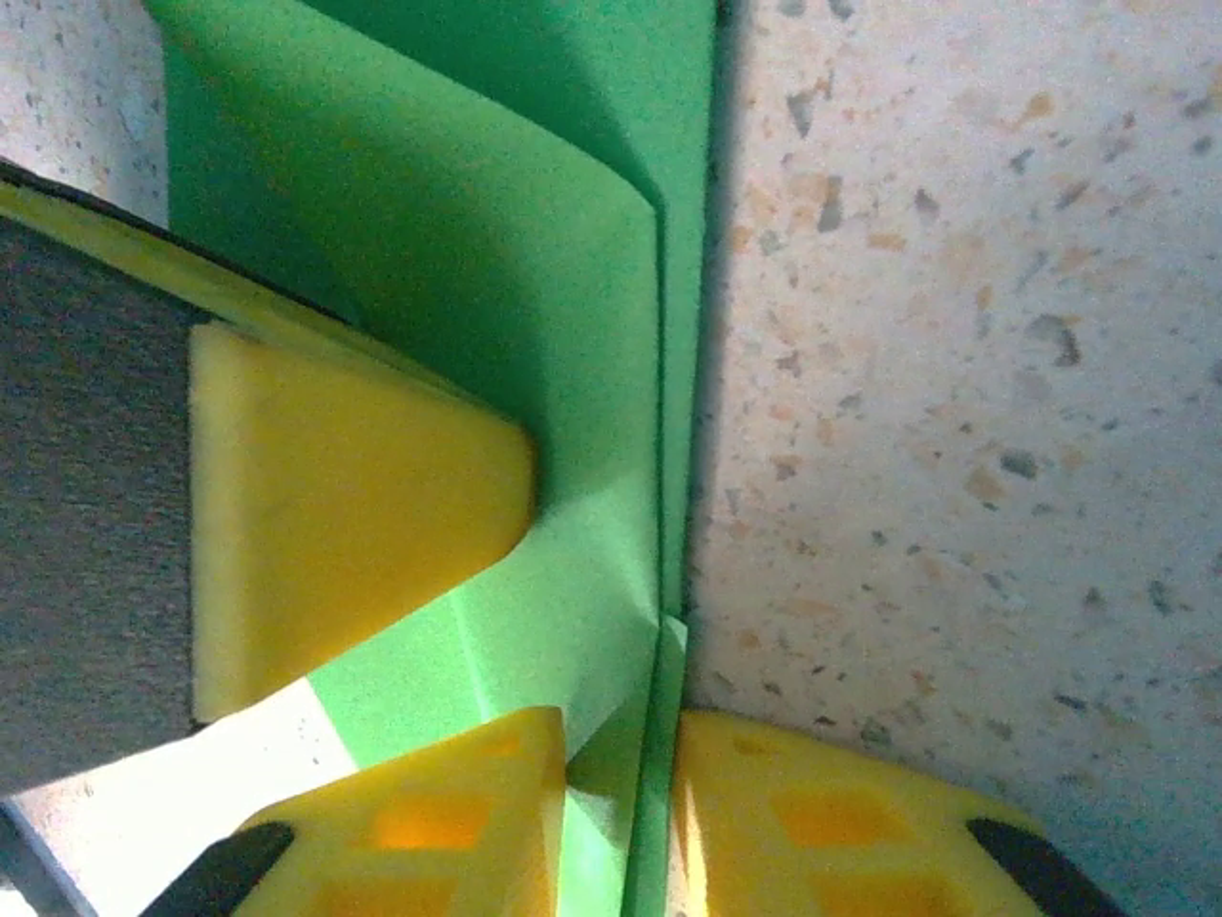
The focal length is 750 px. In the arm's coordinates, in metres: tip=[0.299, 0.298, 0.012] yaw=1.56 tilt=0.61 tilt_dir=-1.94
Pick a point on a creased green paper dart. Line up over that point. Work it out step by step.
Creased green paper dart: at (480, 249)
Where the gripper would land: (624, 743)
Offset right in the picture ≈ -0.019 m
Offset up in the picture ≈ 0.060 m
Picture right, in the arm's axes = (cos(yaw), sin(yaw)) = (cos(1.56), sin(1.56)) = (0.011, 1.000)
Picture up, in the arm's axes = (-sin(yaw), cos(yaw)) = (-1.000, 0.011)
Move = offset right * picture right + offset up * picture up = -0.019 * (0.011, 1.000) + 0.060 * (-1.000, 0.011) = (-0.060, -0.018) m
Goal = tip + move = (0.299, 0.298) + (-0.060, -0.018) = (0.239, 0.280) m
Distance to move = sqrt((-0.060)^2 + (-0.018)^2) = 0.063 m
Already lined up (within 0.02 m)? 0.063 >= 0.02, so no
